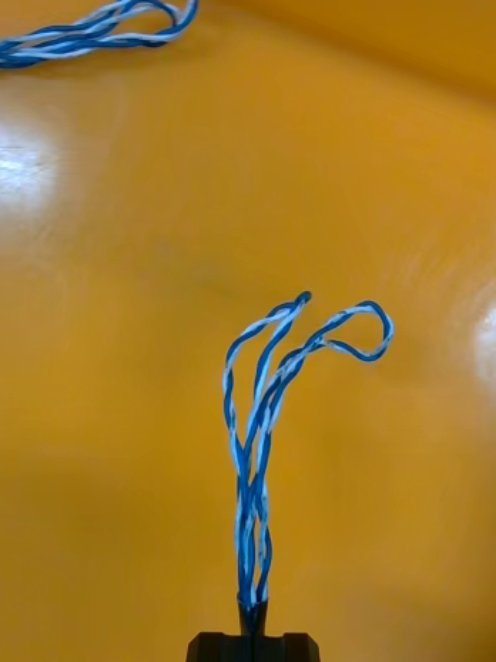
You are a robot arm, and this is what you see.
How far into the scene is pixel <198, 166>, counting from the camera?
=> Roughly 143mm from the viewpoint.
How far off is the glossy yellow bin at <466, 136> from whoever took this picture?
=> Depth: 142mm.
What's the length of the vector from the glossy yellow bin at <466, 136> to pixel <455, 541>?
=> Best guess: 104mm.
What is the depth value of pixel <93, 49>?
=> It's 140mm away.
What's the z-distance of pixel <247, 384> from the camera?
=> The depth is 145mm.
What is the depth value of pixel <455, 541>?
=> Estimated at 146mm.
need distance pixel <197, 461> to pixel <198, 166>
=> I'd say 75mm.
Can you tell how far pixel <197, 461> is from the camera?
=> Around 146mm.
